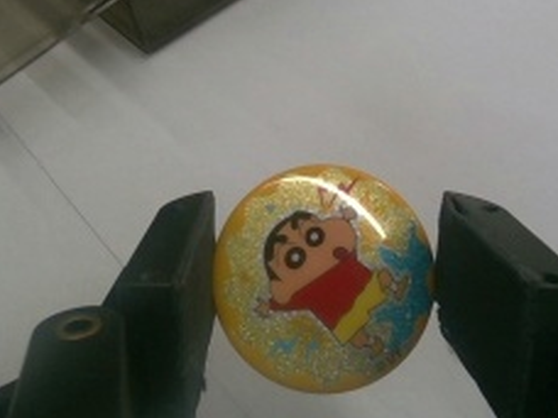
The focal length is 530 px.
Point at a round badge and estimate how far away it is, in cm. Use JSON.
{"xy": [321, 265], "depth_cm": 8.5}
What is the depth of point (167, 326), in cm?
7.1
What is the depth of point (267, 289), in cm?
8.5
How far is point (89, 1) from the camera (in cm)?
22.7
